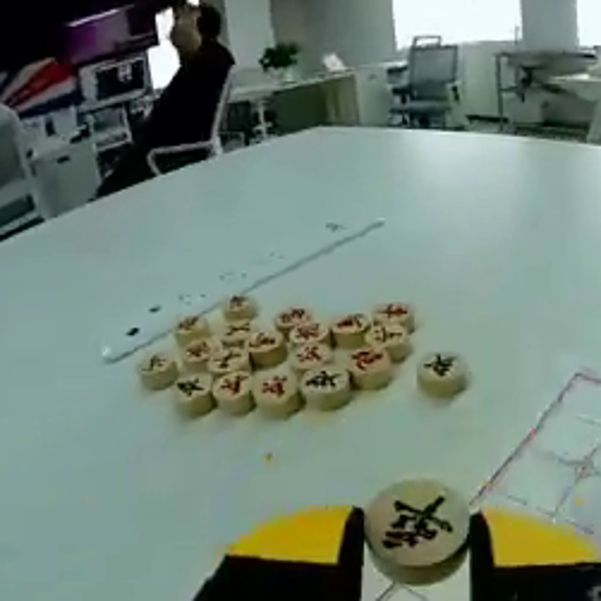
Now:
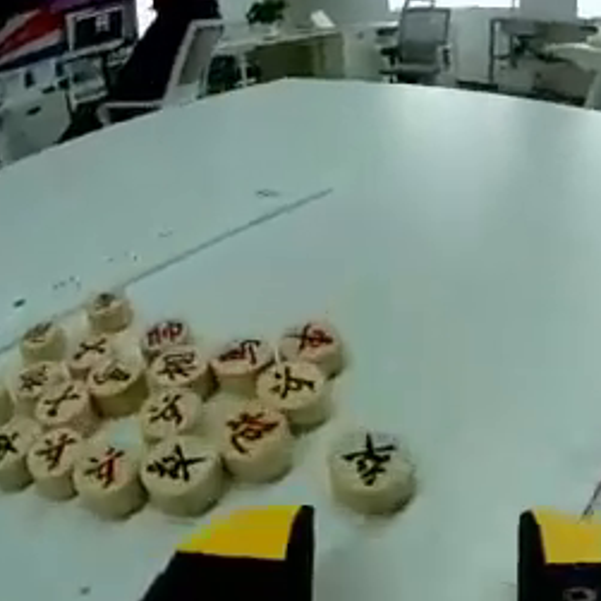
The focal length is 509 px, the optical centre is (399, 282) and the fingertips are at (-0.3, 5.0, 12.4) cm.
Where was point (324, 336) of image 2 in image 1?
[406, 309]
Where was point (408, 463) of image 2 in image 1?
[475, 393]
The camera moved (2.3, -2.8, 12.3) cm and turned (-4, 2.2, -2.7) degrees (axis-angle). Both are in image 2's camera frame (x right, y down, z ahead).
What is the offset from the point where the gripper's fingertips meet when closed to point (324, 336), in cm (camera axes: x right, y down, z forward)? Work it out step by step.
In image 1: (406, 309)
Lens distortion: small
With the camera's turn undone = (406, 309) rotated by (4, -2.2, 2.7) degrees = (386, 273)
Shift in y = 273 - 336 = -63 px
Pixels from centre = 273 - 282 = -9 px
Depth = (focal length * move down - pixels from centre * move ahead) / shift = (509 * (-2.8) - (-9) * 12.3) / (-63) = (-1425.2 - (-110.7)) / (-63) = -1314.5 / (-63) = 20.9 cm
Right of the camera = (x - centre x) * depth / focal length = (324 - 399) * 20.9 / 509 = -3.1 cm
Down from the camera = (y - centre y) * depth / focal length = (336 - 282) * 20.9 / 509 = 2.2 cm
Offset = (right, down, depth) - fingertips = (-3.1, 2.2, 20.9) - (-0.3, 5.0, 12.4) = (-2.8, -2.8, 8.5) cm
Between the fingers? no
